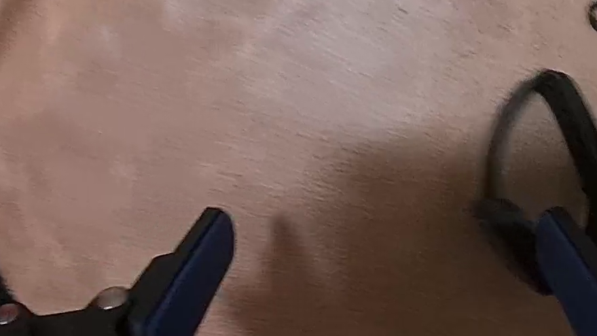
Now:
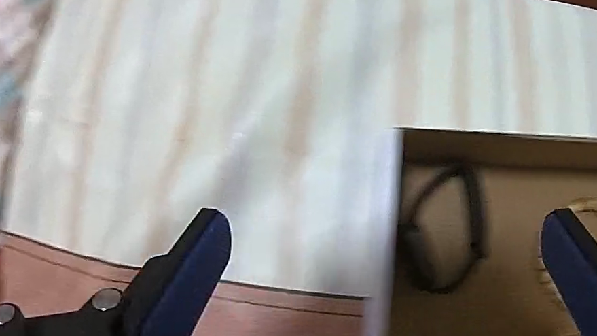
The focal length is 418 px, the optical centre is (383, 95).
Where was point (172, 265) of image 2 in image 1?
on the gripper
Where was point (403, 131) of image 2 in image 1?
out of view
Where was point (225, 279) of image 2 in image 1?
out of view
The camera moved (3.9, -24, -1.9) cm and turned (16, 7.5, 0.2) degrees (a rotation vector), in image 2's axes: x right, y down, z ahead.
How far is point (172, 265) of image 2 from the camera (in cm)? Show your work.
In image 1: it moves with the camera, so can't triangulate
Depth by eye ≈ 7.9 cm
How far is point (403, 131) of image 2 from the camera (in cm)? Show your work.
In image 1: out of view, so can't triangulate
Depth by eye ≈ 19.3 cm
